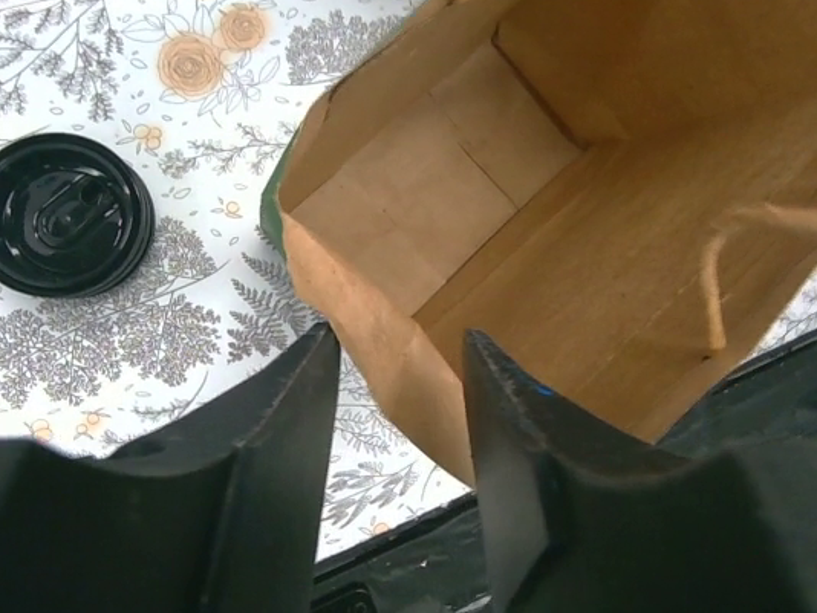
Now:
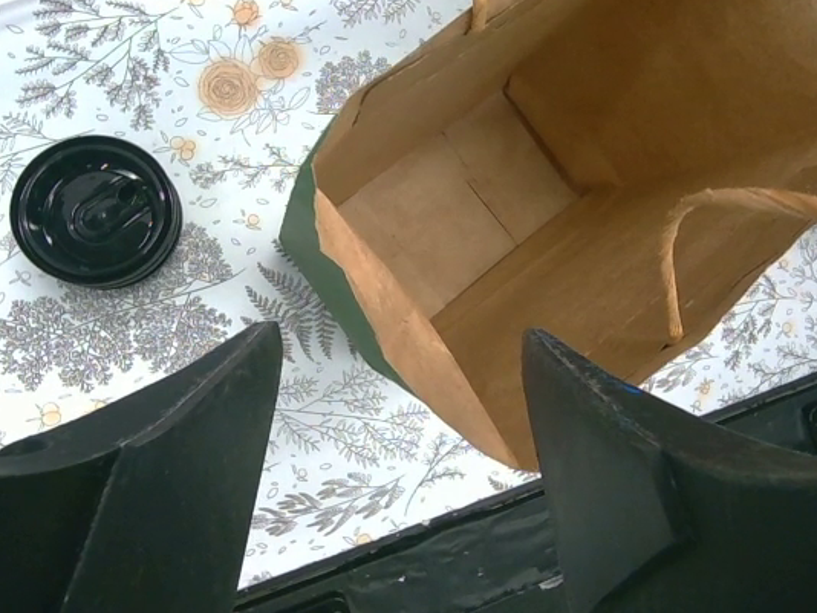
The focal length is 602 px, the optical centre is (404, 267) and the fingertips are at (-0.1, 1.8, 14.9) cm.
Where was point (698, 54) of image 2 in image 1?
out of view
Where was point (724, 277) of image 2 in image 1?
[764, 266]
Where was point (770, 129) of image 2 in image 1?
[798, 69]
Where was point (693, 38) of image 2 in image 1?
out of view
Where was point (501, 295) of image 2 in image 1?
[505, 271]
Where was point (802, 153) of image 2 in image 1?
out of view
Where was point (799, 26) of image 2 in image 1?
out of view
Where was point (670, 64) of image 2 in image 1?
[681, 2]
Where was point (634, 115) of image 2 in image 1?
[637, 59]
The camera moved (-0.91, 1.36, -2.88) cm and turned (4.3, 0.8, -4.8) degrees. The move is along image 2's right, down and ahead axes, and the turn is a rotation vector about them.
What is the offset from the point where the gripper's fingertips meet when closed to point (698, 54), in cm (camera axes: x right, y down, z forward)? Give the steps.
In image 1: out of view, so can't triangulate
Estimated depth ≈ 28.7 cm
Right of the camera ≈ 14.2 cm
Down from the camera ≈ -10.3 cm
From the fingertips = (right, down, depth) - fingertips = (14.2, -10.3, 28.7) - (-0.1, 1.8, 14.9) = (14.3, -12.1, 13.8) cm
Would closing now pinch that exact spot? no
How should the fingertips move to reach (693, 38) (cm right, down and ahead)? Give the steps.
In image 1: out of view, so can't triangulate
Estimated depth ≈ 28.3 cm
Right of the camera ≈ 13.8 cm
Down from the camera ≈ -10.9 cm
From the fingertips = (right, down, depth) - fingertips = (13.8, -10.9, 28.3) - (-0.1, 1.8, 14.9) = (13.9, -12.7, 13.4) cm
Would closing now pinch that exact spot? no
